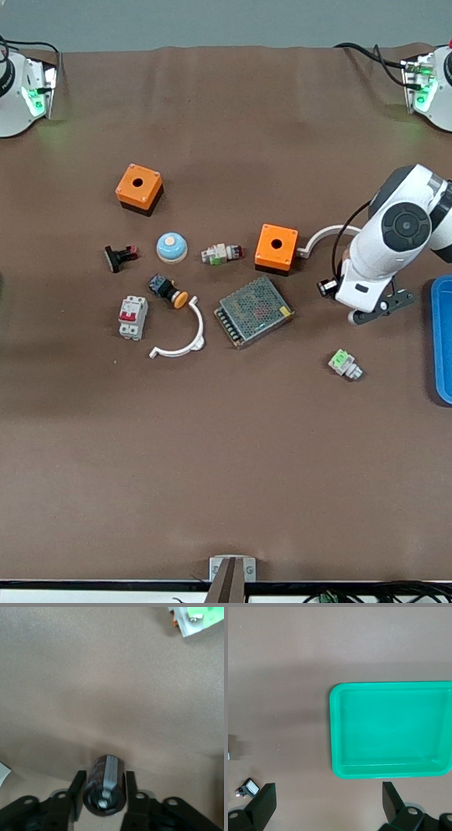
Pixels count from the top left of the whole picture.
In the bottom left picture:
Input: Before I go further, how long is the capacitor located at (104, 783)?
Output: Maybe 4.6 cm.
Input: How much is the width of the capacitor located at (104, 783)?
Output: Looks like 2.7 cm.
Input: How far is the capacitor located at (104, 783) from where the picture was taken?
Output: Approximately 12.4 cm.
